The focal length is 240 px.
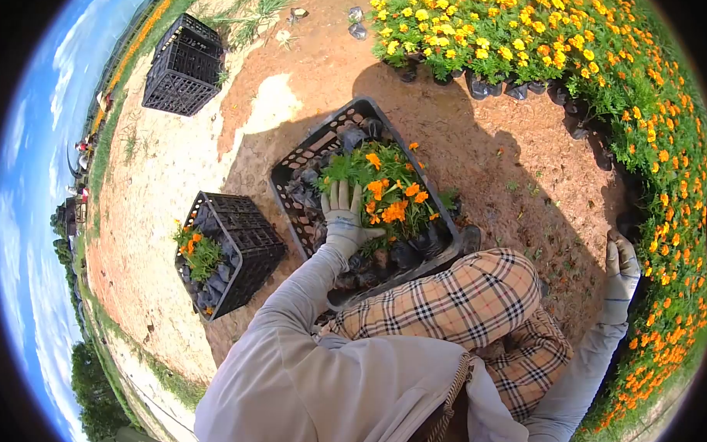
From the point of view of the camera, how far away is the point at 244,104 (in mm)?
1092

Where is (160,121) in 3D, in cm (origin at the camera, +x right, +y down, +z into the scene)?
(-184.8, -96.0, 157.1)

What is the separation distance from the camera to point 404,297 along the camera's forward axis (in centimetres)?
37.6

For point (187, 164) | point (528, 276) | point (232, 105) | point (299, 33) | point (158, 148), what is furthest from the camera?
point (158, 148)

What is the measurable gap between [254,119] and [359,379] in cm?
121.3

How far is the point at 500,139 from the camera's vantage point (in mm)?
652

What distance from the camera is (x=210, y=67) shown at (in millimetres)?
1114

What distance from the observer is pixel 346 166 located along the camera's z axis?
52.7 centimetres

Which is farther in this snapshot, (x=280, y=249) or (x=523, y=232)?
(x=280, y=249)

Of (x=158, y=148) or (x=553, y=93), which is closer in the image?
(x=553, y=93)

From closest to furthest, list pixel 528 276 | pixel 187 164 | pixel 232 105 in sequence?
pixel 528 276, pixel 232 105, pixel 187 164

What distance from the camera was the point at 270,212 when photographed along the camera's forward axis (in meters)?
1.007

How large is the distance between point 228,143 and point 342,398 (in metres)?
1.334

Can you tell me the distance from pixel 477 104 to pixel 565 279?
2.270 ft

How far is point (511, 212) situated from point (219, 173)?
4.507 ft

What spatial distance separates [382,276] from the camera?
65.9 centimetres

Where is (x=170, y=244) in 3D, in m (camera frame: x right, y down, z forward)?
(-1.428, 0.169, 1.450)

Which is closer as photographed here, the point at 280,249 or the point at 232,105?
the point at 280,249

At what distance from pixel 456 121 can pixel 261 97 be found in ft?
3.074

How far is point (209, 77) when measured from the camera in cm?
109.4

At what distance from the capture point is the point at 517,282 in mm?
255

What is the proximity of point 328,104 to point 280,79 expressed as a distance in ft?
1.200

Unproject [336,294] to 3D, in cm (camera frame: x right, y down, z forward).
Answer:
(-4.8, 20.4, 63.9)
